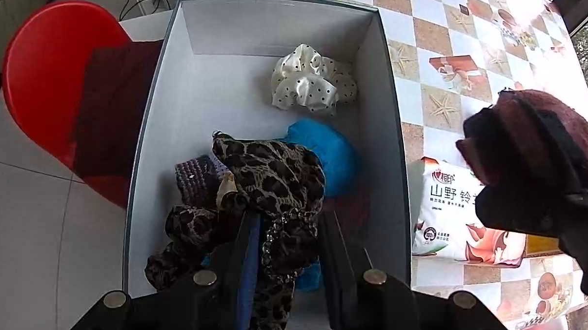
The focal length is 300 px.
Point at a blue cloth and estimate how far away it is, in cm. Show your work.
Location: (339, 161)
Endpoints: (300, 119), (351, 188)
Size in pixels = √((351 - 300)² + (188 - 119)²) = 86 px
Actual size ≈ 7.7 cm
Depth = focal length × actual size / size in pixels = 300 × 7.7 / 86 = 26.9 cm
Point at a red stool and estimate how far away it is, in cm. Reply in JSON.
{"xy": [47, 55], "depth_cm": 42.6}
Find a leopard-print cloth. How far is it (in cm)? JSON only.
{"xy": [280, 177], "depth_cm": 13.2}
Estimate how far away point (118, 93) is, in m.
0.567
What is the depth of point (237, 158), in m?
0.128
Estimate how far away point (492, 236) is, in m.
0.234
